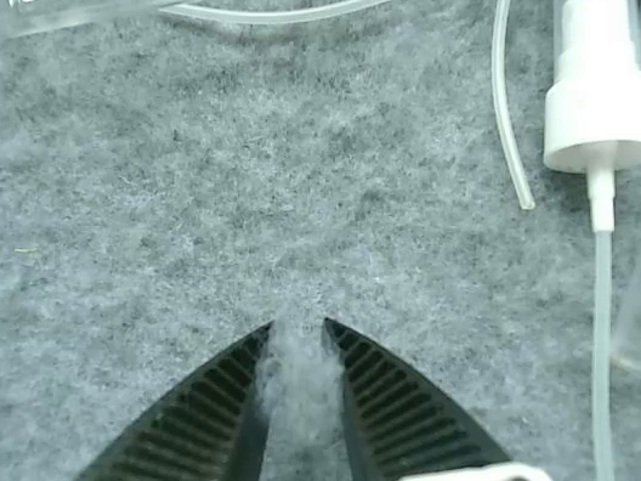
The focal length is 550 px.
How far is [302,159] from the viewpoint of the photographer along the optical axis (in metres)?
0.140

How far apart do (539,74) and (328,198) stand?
0.199 ft

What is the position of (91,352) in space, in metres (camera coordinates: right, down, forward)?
(-0.058, 0.028, 0.138)

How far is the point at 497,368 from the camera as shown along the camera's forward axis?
0.428 feet

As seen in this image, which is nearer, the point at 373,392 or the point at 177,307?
the point at 373,392

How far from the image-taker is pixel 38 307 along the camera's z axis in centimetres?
14.0

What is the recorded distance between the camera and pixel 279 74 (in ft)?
0.468

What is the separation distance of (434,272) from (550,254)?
0.092 feet

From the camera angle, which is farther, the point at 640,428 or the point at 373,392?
the point at 640,428

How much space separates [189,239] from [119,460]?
2.54 inches

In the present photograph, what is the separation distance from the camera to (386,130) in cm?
13.9

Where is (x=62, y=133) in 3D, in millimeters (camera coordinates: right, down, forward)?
(-68, -28, 145)

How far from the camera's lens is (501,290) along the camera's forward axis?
13.2 centimetres

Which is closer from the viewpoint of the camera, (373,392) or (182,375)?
(373,392)

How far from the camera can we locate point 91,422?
136 mm

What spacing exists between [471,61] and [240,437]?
0.105 metres

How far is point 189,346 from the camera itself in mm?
136

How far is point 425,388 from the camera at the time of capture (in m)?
0.098

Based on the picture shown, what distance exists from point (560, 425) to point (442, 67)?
0.299 ft

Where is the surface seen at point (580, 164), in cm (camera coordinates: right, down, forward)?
(6.0, -1.7, 12.7)

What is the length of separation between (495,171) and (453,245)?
21 millimetres
